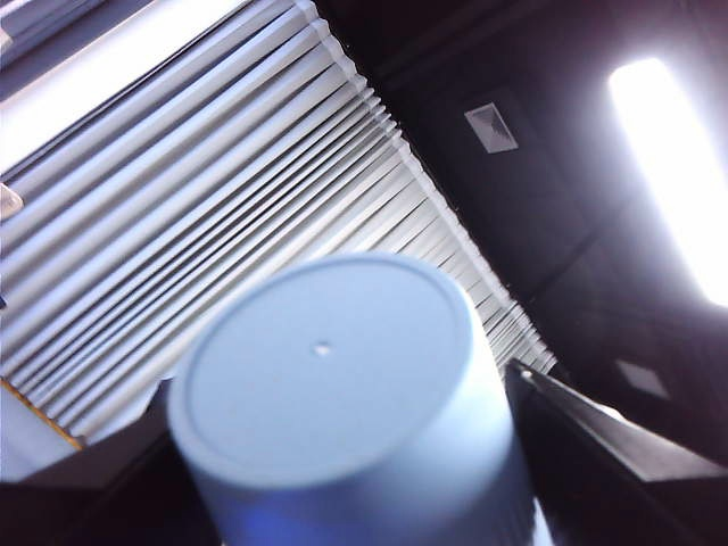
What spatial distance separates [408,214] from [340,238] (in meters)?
0.436

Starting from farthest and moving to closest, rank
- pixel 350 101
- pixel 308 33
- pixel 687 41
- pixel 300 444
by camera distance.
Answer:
pixel 350 101, pixel 308 33, pixel 687 41, pixel 300 444

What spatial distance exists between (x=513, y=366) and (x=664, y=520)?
0.183ft

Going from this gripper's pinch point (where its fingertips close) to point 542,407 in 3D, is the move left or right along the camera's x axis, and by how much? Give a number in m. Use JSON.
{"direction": "right", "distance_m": 0.036}

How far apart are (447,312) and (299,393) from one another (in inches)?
1.19

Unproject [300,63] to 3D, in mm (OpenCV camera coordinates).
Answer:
(-333, -981, 2413)

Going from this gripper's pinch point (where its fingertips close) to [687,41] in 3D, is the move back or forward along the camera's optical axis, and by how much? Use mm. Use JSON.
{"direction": "forward", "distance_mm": 1643}

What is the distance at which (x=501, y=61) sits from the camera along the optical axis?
243.0 cm

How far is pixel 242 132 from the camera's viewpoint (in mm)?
2405

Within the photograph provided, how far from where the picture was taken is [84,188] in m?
2.283

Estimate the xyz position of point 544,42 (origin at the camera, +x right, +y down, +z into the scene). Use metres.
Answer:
(0.730, -0.983, 2.207)

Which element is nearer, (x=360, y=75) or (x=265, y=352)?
(x=265, y=352)

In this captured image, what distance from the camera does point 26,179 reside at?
2.192 meters

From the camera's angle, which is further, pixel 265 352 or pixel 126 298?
pixel 126 298

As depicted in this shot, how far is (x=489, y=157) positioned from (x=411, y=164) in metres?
0.454

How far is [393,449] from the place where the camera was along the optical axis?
0.078 metres

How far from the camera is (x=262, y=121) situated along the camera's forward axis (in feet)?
7.986

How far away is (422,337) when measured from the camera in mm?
92

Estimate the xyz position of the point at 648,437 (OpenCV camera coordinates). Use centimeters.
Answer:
(4.8, 2.9, 9.1)

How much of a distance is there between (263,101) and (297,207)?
532mm

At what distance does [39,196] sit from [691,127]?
2.539 meters

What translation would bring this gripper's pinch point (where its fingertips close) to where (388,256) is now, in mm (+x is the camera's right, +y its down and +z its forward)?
(3, -30, -25)

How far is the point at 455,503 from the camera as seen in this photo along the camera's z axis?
0.082 metres

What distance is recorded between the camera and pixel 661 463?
0.269 ft

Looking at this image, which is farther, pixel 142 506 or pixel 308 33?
pixel 308 33

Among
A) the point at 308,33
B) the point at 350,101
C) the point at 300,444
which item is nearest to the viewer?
the point at 300,444

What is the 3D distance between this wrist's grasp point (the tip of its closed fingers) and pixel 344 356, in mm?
43
